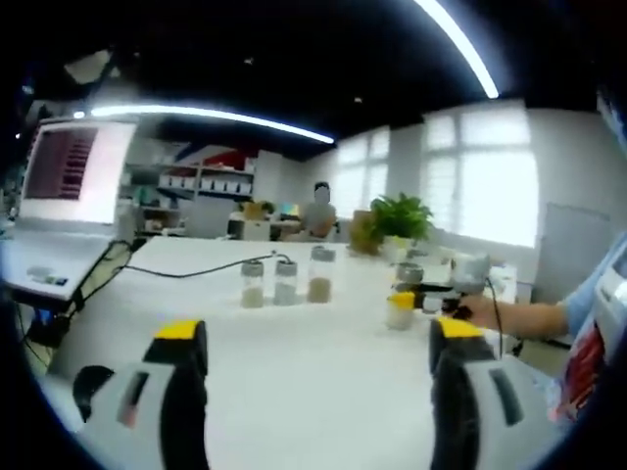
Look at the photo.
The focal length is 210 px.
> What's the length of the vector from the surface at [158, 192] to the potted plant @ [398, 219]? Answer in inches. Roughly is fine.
~209 in.
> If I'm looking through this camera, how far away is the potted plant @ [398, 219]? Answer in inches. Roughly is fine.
~40 in.
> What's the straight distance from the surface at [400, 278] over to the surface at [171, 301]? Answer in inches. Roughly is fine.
~18 in.
